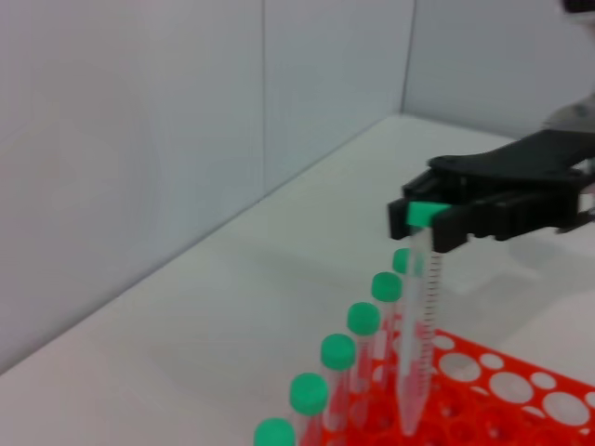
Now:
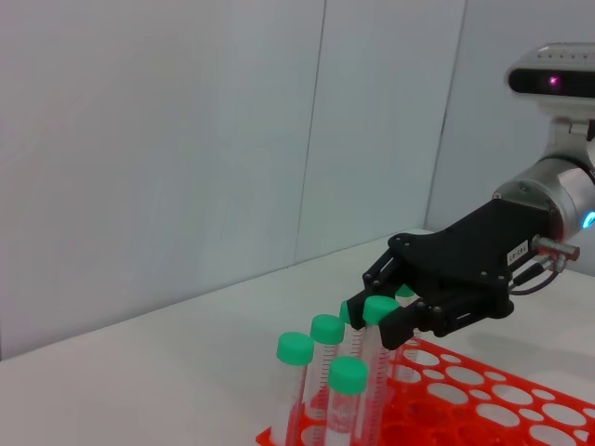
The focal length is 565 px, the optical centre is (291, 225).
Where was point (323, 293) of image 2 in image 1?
[301, 233]
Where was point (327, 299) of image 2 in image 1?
[306, 242]
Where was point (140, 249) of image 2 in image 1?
[90, 240]
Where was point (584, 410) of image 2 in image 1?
[587, 395]
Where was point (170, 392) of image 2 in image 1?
[151, 415]
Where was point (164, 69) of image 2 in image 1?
[66, 32]
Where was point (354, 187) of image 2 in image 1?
[321, 93]
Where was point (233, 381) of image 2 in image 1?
[217, 385]
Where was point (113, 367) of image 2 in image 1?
[86, 389]
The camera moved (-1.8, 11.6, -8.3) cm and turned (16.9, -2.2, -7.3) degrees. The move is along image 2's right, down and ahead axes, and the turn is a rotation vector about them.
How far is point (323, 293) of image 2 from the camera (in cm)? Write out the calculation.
Match in image 1: (301, 233)
Lens distortion: small
Corrected for the turn = (301, 233) rotated by (-16.9, 2.2, 7.3) degrees = (312, 408)
Parallax in y = 408 - 293 = 115 px
Pixels from centre = 408 - 225 = 183 px
Depth = (focal length * move down - pixels from centre * move ahead) / parallax = (565 * 11.6 - 183 * (-8.3)) / 115 = (6554 - (-1518.9)) / 115 = 8072.9 / 115 = 70.2 cm
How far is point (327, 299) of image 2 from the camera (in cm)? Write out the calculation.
Match in image 1: (306, 242)
Lens distortion: small
Corrected for the turn = (306, 242) rotated by (-16.9, 2.2, 7.3) degrees = (316, 419)
Parallax in y = 419 - 299 = 120 px
Pixels from centre = 419 - 225 = 194 px
Depth = (focal length * move down - pixels from centre * move ahead) / parallax = (565 * 11.6 - 194 * (-8.3)) / 120 = (6554 - (-1610.2)) / 120 = 8164.2 / 120 = 68.0 cm
